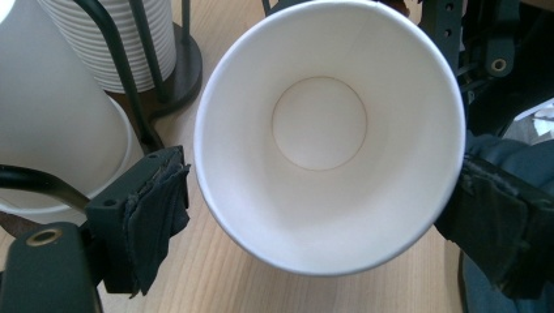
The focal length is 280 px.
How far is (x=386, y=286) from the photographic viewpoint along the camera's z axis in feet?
0.730

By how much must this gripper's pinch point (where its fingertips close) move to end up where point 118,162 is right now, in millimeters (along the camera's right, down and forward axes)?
(-94, -4, 37)

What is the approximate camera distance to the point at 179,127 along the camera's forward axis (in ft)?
0.770

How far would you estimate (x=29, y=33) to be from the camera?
0.275 ft

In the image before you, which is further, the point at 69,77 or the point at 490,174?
the point at 69,77

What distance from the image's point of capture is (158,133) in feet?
0.749

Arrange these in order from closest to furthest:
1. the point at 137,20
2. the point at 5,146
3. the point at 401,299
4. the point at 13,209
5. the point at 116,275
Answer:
the point at 116,275
the point at 5,146
the point at 13,209
the point at 137,20
the point at 401,299

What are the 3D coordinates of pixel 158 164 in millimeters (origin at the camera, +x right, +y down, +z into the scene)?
(-34, 2, 81)

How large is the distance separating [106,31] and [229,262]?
15.8 cm

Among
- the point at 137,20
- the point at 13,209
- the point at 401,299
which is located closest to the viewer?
the point at 13,209

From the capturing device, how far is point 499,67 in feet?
0.387

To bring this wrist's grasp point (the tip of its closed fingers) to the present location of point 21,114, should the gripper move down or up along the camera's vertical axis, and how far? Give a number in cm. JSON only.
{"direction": "up", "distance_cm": 2.1}

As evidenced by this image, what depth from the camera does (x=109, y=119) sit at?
137mm

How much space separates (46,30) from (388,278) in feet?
0.830

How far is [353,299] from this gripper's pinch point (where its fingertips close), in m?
0.149

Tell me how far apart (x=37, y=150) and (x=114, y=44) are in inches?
2.19

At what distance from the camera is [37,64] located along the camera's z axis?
89mm

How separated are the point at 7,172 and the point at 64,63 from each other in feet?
0.142

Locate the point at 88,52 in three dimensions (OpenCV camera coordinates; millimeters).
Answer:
(-124, -68, 185)

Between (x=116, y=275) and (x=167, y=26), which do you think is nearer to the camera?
(x=116, y=275)

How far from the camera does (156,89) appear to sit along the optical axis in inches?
8.37

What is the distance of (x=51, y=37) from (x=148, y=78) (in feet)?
0.411

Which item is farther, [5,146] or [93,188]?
[93,188]

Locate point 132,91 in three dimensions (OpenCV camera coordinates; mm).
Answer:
(-81, -36, 158)

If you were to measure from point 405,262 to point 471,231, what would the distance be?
0.602ft

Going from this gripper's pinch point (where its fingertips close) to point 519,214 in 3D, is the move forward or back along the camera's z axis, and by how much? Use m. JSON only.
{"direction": "back", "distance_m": 0.052}

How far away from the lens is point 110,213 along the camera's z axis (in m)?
0.060
